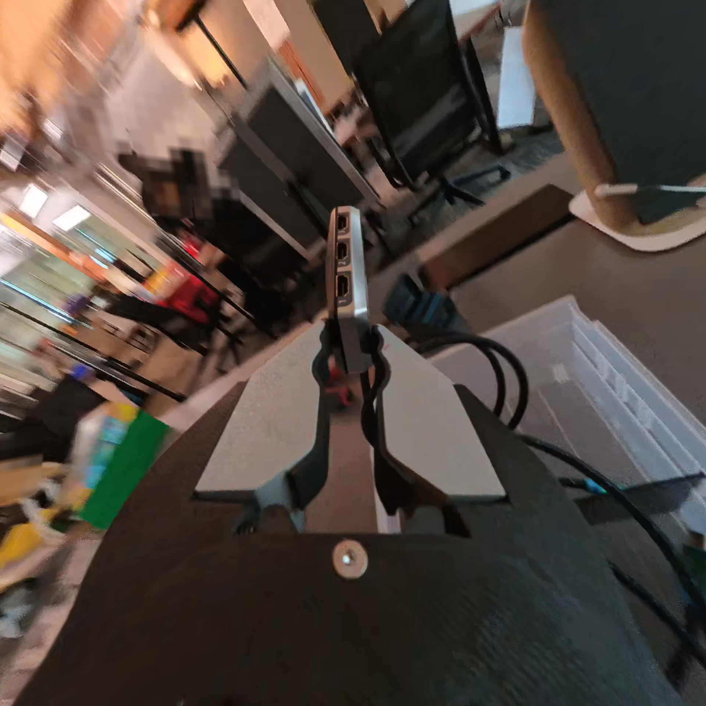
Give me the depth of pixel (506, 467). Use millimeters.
69 millimeters.
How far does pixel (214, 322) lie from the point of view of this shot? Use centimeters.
239.4 centimeters.
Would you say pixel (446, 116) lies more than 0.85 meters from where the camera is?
Yes.
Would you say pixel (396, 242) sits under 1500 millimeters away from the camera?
No.
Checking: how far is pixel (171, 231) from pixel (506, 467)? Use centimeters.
282.8 centimeters.
